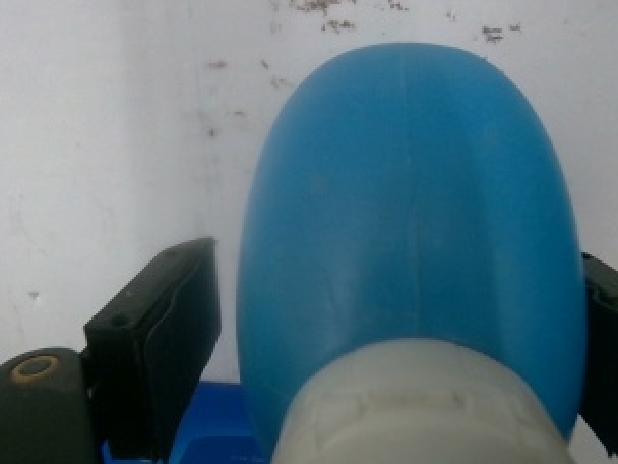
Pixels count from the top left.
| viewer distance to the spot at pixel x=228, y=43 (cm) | 20.7 |
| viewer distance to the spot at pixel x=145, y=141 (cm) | 22.7 |
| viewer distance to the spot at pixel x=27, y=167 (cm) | 24.1 |
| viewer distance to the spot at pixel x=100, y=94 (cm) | 22.3 |
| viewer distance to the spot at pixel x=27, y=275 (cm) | 26.2 |
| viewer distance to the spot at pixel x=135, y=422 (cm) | 7.2 |
